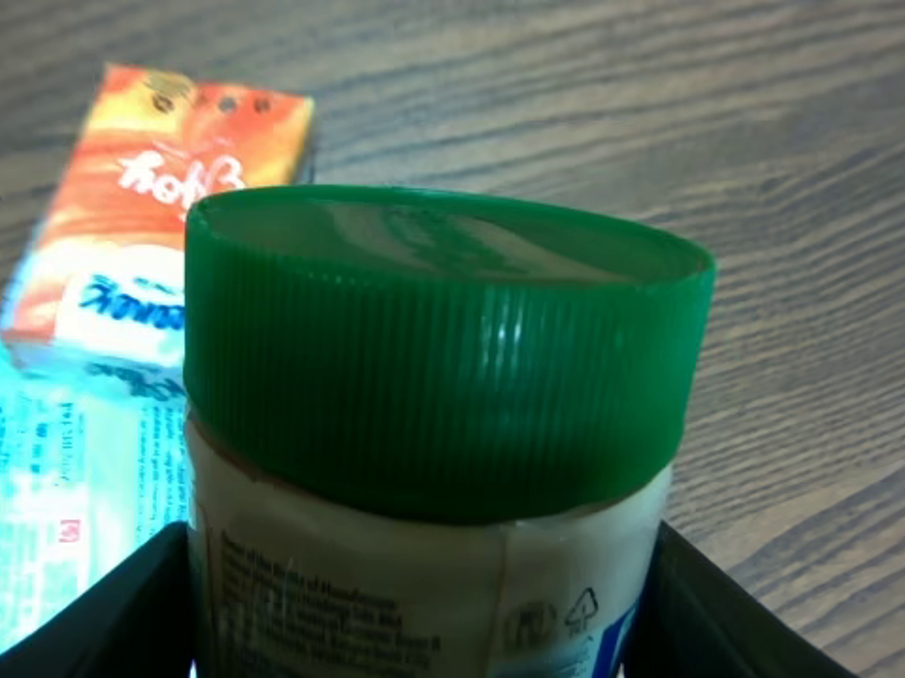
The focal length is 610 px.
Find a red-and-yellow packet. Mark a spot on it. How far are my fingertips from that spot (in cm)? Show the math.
Where the fingertips would meet: at (390, 557), depth ≈ 9.5 cm
Red-and-yellow packet: at (187, 140), depth ≈ 14.0 cm
Ahead = object depth - fingertip depth = 14.0 - 9.5 = 4.5 cm
Right of the fingertips ≈ -4.7 cm
Down from the fingertips ≈ -8.0 cm
Straight-line distance = √(ahead² + right² + down²) = √(4.5² + (-4.7)² + (-8.0)²) = 10.3 cm
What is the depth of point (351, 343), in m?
0.055
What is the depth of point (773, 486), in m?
0.176
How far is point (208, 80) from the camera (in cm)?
16.8
